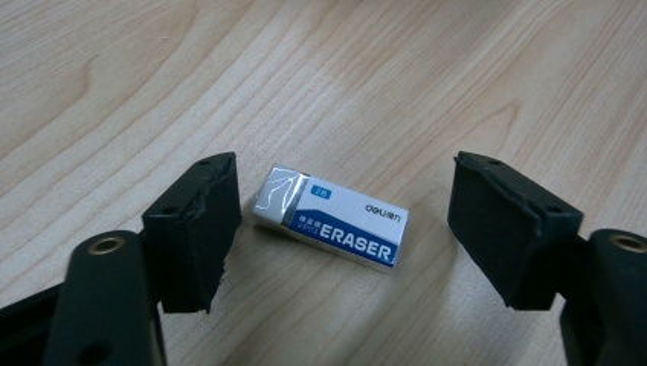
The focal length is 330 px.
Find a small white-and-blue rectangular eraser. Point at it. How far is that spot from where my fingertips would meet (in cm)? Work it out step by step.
Where the fingertips would meet: at (338, 168), depth ≈ 10.8 cm
Small white-and-blue rectangular eraser: at (331, 217), depth ≈ 9.4 cm
Forward = object depth - fingertip depth = 9.4 - 10.8 = -1.4 cm
Right of the fingertips ≈ -0.2 cm
Down from the fingertips ≈ 1.4 cm
Distance = √(forward² + right² + down²) = √((-1.4)² + (-0.2)² + 1.4²) = 2.0 cm
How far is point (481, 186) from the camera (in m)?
0.082
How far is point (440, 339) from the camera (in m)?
0.094
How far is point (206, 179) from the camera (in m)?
0.077
